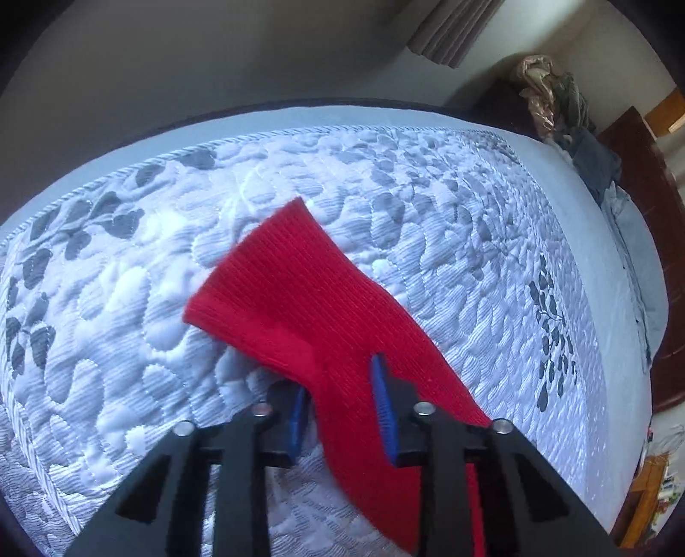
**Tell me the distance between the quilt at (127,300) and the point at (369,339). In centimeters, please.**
11.5 cm

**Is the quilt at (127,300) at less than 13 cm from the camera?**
yes

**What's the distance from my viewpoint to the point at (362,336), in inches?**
4.8 in

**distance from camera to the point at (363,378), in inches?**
4.6 in

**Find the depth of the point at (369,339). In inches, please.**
4.8 in

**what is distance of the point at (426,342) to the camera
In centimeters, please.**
13.8 cm

